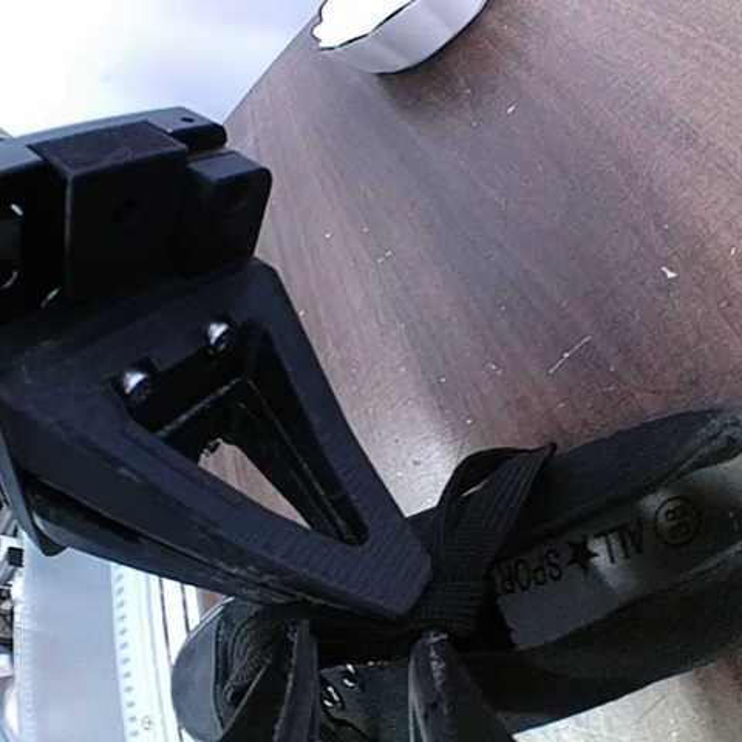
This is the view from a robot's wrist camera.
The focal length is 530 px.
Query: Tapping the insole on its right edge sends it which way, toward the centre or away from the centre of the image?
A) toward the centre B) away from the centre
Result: A
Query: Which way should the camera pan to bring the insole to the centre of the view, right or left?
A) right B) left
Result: A
